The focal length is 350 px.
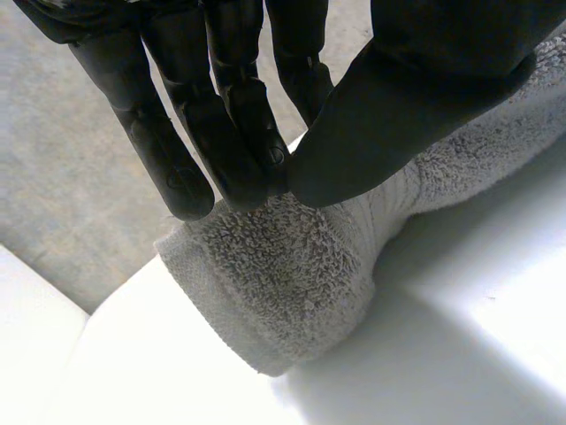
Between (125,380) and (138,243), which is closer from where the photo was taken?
(125,380)

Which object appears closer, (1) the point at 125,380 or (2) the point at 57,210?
(1) the point at 125,380

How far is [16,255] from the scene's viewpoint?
1.988 ft

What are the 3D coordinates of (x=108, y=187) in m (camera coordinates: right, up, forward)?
(-0.318, 0.051, 0.627)

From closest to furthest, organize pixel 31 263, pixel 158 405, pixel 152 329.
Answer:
1. pixel 158 405
2. pixel 152 329
3. pixel 31 263

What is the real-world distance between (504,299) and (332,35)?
62.8 centimetres

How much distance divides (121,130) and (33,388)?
0.411m

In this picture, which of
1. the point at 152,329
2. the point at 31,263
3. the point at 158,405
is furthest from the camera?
the point at 31,263

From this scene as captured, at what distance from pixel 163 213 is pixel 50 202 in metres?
0.189

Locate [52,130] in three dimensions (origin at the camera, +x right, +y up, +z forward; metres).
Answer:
(-0.391, 0.144, 0.582)

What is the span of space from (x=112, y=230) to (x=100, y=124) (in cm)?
19.2

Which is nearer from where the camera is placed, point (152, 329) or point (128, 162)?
point (152, 329)

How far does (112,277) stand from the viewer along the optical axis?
2.176 ft

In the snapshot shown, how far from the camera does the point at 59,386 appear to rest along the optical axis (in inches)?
18.65

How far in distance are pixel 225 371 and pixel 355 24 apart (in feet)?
2.212

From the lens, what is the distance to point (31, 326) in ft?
1.687

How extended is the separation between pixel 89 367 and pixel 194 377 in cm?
22.4

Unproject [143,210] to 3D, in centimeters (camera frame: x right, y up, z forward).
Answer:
(-26.4, 1.0, 65.3)

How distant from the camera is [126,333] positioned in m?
0.501

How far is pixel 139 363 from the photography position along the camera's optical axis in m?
0.428

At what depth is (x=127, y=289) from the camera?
2.060 ft

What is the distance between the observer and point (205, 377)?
34.1cm

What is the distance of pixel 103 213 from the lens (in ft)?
2.080
